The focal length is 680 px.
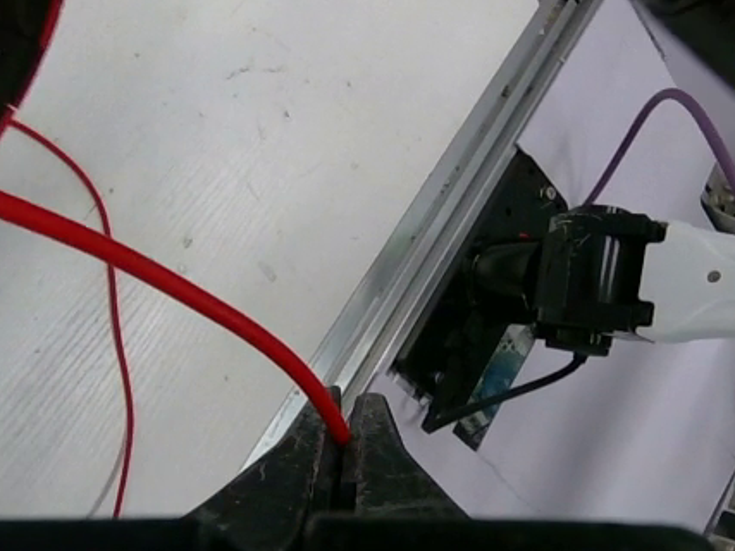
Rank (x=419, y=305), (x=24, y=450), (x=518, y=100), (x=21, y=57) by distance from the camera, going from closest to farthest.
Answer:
1. (x=21, y=57)
2. (x=24, y=450)
3. (x=419, y=305)
4. (x=518, y=100)

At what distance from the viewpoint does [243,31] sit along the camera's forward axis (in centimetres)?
40.2

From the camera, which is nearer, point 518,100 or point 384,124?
point 384,124

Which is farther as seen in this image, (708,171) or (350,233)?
(708,171)

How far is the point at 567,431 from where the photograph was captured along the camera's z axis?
580mm

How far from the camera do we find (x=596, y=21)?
0.580 m

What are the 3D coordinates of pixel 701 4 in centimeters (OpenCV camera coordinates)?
(4.0, -3.3, 8.3)

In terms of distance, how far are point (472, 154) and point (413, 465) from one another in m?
0.433

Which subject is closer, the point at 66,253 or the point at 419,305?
the point at 66,253

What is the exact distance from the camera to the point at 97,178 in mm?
355

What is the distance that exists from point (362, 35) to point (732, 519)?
0.655m

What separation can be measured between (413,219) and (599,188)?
0.650 ft

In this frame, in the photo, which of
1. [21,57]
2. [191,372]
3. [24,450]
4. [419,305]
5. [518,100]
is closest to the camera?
[21,57]

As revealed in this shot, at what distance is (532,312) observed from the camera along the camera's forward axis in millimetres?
455

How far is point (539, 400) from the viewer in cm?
55.8

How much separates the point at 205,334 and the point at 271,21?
0.620 ft

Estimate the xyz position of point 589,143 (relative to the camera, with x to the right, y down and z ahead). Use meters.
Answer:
(0.188, -0.111, 0.580)

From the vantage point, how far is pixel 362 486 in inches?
3.48

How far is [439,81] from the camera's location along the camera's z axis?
48.7 cm

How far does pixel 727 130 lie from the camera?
659mm

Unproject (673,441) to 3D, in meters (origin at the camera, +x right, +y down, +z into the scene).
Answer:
(0.315, 0.170, 0.676)

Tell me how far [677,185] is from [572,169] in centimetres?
15.7

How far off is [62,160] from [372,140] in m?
0.193
